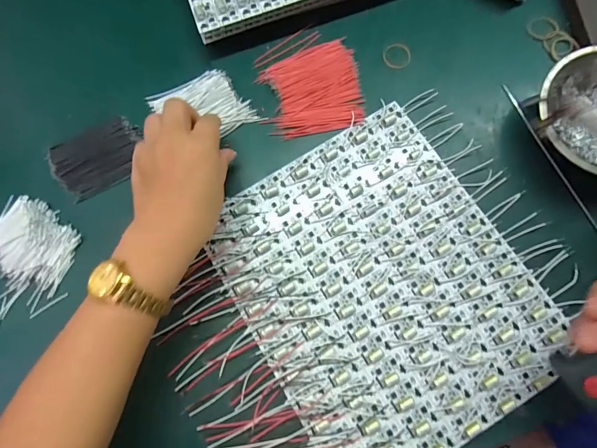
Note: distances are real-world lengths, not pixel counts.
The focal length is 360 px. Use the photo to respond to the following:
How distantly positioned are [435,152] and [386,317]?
16.8 centimetres

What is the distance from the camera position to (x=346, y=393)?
311mm

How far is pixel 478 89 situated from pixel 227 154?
26.6cm

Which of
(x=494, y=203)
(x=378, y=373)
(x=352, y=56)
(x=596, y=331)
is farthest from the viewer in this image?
(x=352, y=56)

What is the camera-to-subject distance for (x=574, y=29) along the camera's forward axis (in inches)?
15.28

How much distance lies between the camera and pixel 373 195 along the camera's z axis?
13.81 inches

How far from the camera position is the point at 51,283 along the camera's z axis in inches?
13.67

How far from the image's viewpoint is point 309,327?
0.33 m

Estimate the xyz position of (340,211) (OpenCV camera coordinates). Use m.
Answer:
(0.041, -0.012, 0.349)

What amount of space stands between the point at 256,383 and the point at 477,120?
0.33 m

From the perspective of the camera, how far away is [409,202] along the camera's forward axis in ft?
1.14

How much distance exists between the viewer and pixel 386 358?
12.47 inches

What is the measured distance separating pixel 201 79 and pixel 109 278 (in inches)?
9.07

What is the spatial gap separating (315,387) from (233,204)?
18.3 cm

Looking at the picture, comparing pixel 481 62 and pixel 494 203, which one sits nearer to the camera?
pixel 494 203

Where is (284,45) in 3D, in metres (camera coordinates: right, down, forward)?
(-0.015, -0.197, 0.399)

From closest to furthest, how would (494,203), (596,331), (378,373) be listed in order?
(596,331) < (378,373) < (494,203)

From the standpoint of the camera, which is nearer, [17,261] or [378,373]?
[378,373]

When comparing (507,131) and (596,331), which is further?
(507,131)

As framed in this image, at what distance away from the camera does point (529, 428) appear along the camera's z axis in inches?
40.24

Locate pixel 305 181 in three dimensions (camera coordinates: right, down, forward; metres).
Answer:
(0.006, -0.042, 0.358)

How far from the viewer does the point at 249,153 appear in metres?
0.37

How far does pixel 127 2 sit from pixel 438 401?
0.87 m
